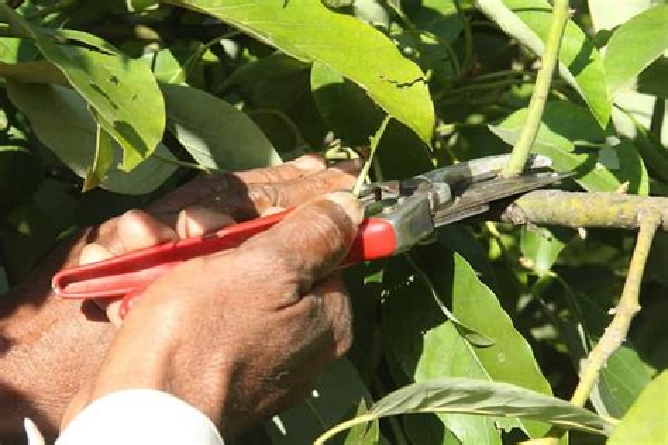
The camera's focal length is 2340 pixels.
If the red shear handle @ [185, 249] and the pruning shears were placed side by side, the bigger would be the pruning shears.
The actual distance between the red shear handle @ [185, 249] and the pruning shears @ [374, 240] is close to 74 millimetres.
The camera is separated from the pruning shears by 917 millimetres.
